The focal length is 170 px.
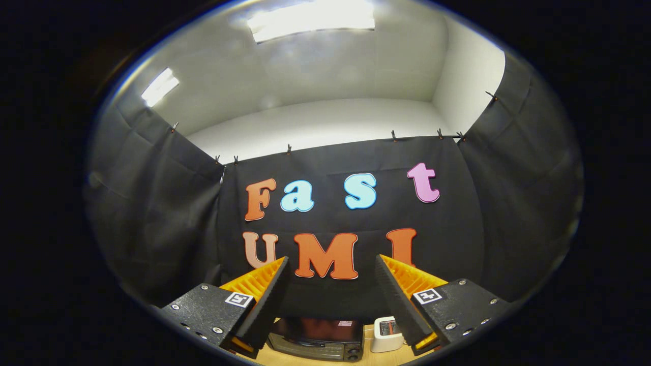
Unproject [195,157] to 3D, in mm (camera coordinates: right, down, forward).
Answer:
(-1042, -281, 940)

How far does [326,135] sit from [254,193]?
1368mm

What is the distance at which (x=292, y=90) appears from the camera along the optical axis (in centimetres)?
206.3

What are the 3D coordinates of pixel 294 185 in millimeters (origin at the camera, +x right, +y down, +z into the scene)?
(-233, -29, 1040)

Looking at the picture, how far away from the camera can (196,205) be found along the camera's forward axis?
0.885m

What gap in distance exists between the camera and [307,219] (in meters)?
0.915

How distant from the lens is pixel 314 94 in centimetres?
219.1

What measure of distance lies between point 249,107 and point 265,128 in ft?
2.136

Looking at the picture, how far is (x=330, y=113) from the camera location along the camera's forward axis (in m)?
2.219

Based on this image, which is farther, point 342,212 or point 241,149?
point 241,149

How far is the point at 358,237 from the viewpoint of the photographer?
2.674 feet

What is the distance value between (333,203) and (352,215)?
5.16 inches

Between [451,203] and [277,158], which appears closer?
[451,203]

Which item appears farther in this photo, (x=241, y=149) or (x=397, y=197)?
(x=241, y=149)

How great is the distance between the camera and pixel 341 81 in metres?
1.961

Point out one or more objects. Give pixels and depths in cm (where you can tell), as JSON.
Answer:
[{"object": "bright light panel", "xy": [311, 19]}, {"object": "white wall", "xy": [325, 122], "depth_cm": 214.5}, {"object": "small white appliance", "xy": [385, 334]}, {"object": "toaster oven", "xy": [318, 339]}, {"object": "light wooden tabletop", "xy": [368, 358]}]

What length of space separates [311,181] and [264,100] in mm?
2192

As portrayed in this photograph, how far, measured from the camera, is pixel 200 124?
89.54 inches
